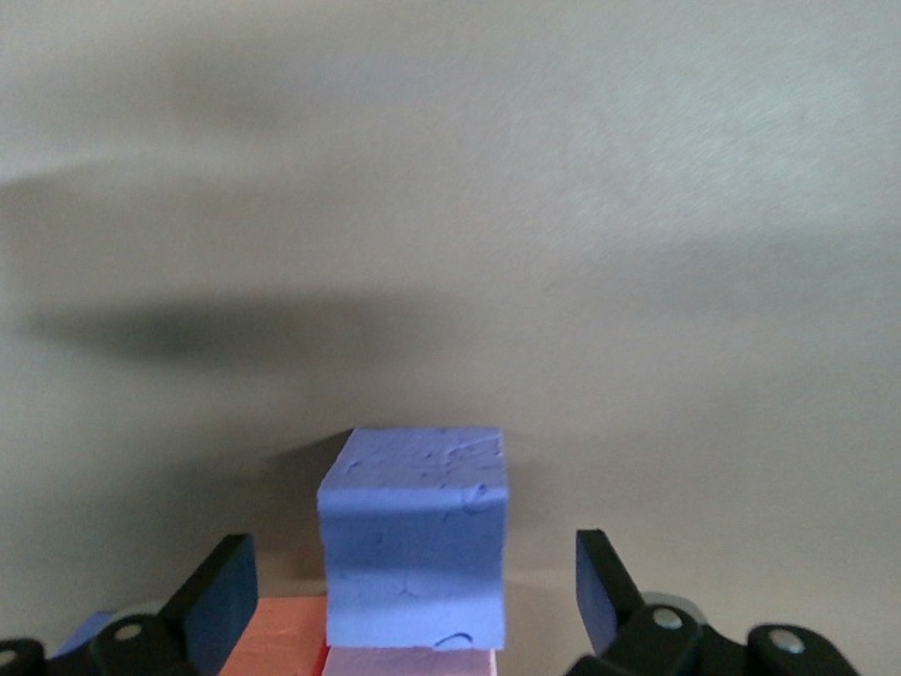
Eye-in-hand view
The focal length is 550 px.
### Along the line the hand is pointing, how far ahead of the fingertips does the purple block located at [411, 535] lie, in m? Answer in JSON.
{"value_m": 0.008}

